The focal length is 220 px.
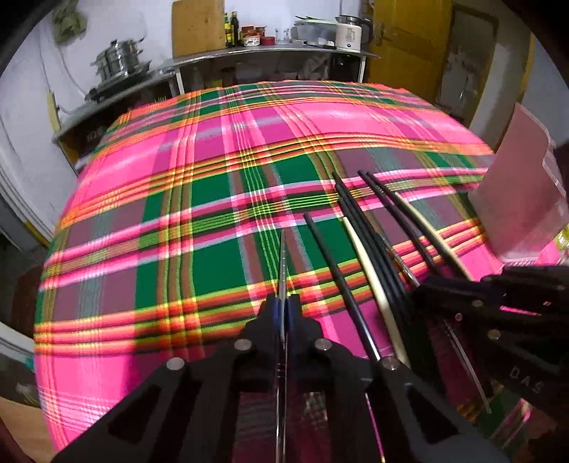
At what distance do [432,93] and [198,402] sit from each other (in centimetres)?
223.7

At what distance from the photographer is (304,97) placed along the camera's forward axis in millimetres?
301

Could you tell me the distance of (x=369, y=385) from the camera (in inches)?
2.44

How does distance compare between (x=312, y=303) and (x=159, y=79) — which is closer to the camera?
(x=312, y=303)

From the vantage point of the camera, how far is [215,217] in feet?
0.528

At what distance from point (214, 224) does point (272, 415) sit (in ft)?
0.438

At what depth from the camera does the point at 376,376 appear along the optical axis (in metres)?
0.063

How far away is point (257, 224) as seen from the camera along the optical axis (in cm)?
15.6

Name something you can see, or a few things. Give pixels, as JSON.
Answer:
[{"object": "wooden cutting board", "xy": [197, 25]}, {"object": "metal counter", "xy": [270, 48]}, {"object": "white kettle", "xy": [350, 32]}, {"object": "yellow door", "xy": [408, 42]}]

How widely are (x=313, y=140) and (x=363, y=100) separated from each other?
0.738 feet

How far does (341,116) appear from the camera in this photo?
248 mm

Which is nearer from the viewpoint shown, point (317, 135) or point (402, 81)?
point (317, 135)

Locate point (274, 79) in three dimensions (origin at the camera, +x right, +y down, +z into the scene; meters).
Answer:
(-0.044, -1.060, 1.115)

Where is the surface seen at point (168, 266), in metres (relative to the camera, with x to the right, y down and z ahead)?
(-0.079, 0.015, 0.138)

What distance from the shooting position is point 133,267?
0.137 m

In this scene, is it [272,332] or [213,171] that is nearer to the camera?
[272,332]

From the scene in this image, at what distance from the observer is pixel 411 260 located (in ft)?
0.464

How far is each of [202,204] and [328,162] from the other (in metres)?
0.120
